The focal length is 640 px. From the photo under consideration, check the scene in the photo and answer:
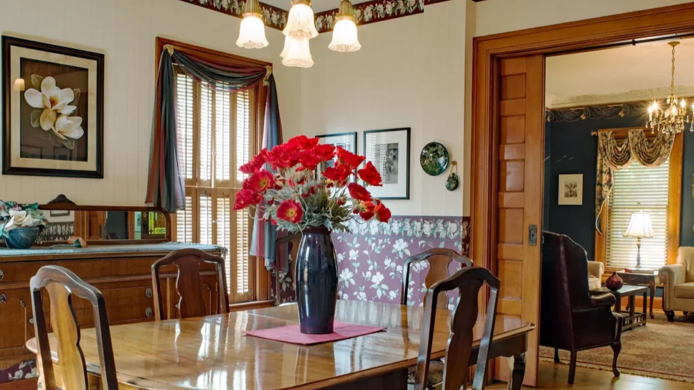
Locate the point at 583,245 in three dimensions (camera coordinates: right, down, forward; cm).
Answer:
(327, 69, 881)

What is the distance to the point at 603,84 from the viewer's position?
798cm

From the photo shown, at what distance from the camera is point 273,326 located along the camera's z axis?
8.10 ft

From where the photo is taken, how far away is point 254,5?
8.99 ft

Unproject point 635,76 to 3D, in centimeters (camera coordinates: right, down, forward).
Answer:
(337, -139, 749)

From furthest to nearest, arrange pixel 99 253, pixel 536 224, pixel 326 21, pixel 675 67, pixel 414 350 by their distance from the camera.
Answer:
pixel 675 67 > pixel 326 21 > pixel 536 224 > pixel 99 253 > pixel 414 350

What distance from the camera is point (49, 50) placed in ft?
13.2

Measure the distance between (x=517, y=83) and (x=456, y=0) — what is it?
28.4 inches

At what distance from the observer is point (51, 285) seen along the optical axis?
1.74m

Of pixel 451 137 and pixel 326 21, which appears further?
pixel 326 21

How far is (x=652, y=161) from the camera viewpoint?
835 cm

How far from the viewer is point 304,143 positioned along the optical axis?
2199mm

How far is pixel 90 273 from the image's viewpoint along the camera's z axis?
144 inches

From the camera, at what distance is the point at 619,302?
7172 millimetres

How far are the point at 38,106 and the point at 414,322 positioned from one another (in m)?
2.79

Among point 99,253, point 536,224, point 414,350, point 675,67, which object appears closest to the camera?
point 414,350

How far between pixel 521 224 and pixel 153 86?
2740 millimetres

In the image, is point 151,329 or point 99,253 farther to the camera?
point 99,253

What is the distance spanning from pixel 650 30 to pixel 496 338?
2.53 metres

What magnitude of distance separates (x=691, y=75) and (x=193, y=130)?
19.2ft

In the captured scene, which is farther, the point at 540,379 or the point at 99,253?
the point at 540,379

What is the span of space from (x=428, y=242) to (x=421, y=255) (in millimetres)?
1604

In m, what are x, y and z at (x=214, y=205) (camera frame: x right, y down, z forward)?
(-1.02, 0.08, 5.00)
